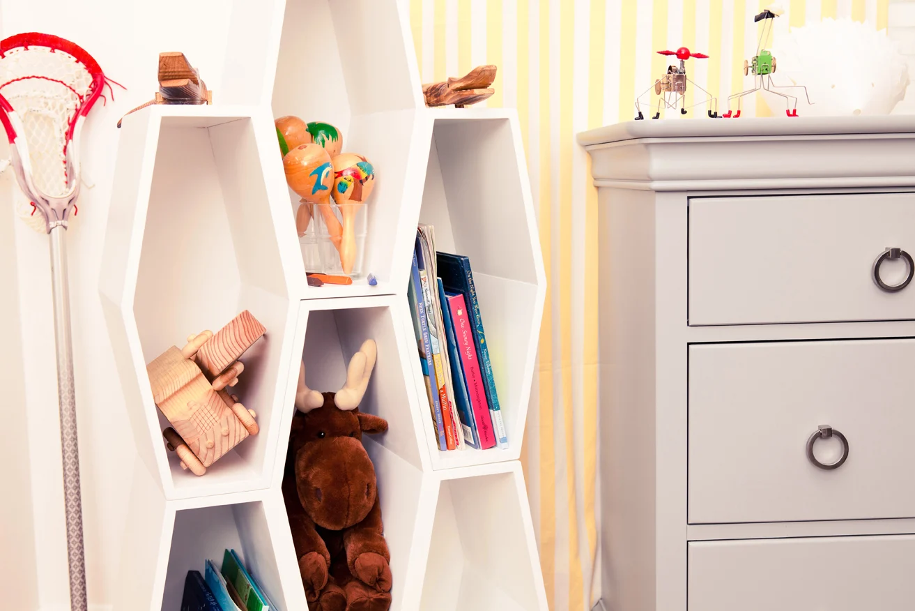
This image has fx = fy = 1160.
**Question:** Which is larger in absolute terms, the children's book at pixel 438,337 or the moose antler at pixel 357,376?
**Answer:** the children's book

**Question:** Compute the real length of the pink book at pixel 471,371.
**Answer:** I'd guess 20 cm.

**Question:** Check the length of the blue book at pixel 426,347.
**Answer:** Roughly 27 cm.

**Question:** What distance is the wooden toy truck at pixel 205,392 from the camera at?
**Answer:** I'd say 145 cm.

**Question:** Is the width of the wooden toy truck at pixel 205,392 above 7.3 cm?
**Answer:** Yes.

